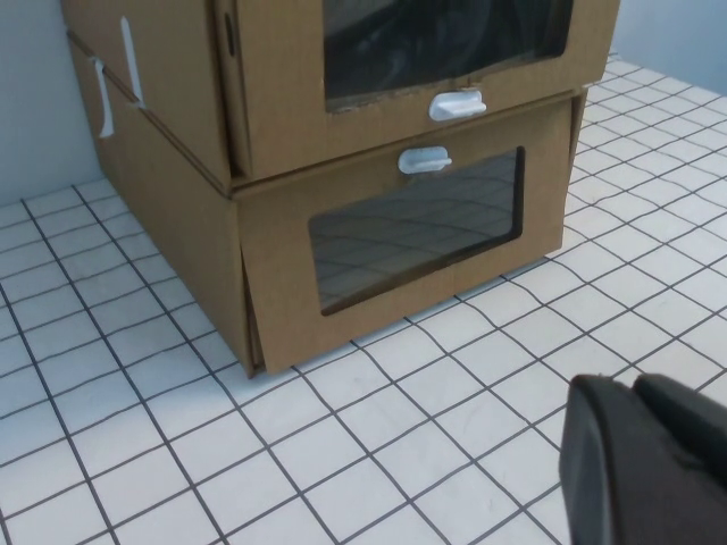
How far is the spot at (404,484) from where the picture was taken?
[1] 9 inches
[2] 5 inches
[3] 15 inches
3
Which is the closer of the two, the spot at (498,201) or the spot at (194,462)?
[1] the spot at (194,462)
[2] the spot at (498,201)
1
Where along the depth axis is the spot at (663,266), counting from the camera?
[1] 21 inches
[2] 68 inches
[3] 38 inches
1
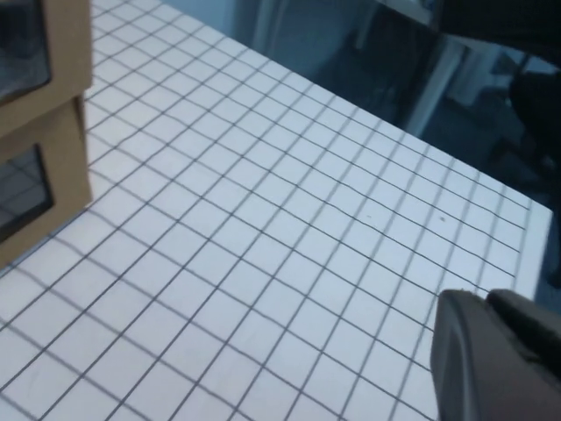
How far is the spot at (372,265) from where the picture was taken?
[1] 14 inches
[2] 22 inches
2
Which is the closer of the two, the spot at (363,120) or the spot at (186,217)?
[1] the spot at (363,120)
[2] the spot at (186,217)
2
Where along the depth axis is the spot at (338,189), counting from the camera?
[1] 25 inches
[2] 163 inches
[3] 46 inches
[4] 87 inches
1
